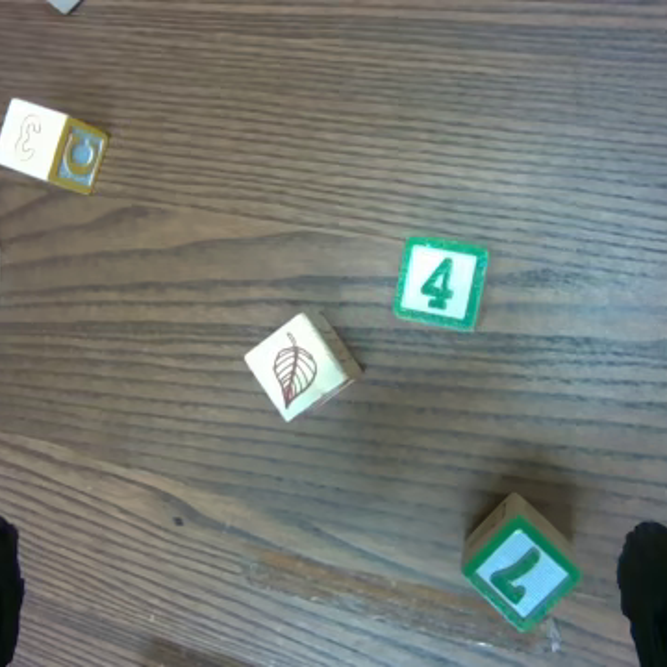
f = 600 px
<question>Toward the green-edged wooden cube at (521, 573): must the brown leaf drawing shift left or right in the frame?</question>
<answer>Right.</answer>
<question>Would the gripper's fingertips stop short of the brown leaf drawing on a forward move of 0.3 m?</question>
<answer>No.</answer>
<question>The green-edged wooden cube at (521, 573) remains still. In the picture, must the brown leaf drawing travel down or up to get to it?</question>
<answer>Down.</answer>
